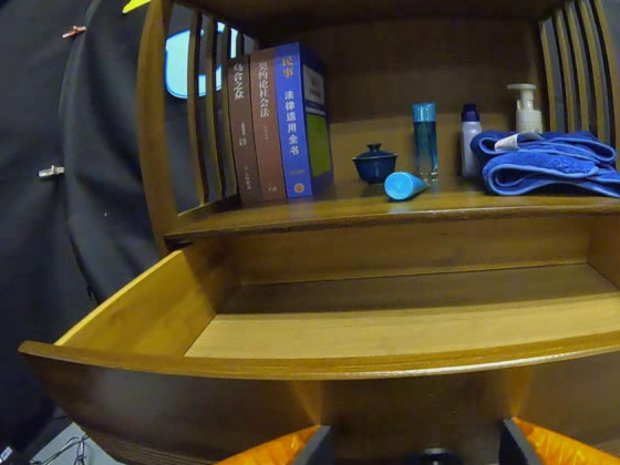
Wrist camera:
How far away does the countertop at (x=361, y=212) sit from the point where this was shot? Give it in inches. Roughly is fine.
Depth: 13 in.
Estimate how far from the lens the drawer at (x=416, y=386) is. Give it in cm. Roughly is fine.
11 cm from the camera.
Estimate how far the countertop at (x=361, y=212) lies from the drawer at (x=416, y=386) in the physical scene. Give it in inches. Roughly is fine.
Around 10 in, point to point.
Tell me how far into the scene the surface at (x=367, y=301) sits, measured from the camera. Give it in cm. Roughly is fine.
Roughly 39 cm from the viewpoint.
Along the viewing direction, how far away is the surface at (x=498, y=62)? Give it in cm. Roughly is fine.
I'd estimate 54 cm.
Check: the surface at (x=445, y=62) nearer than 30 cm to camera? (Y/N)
N
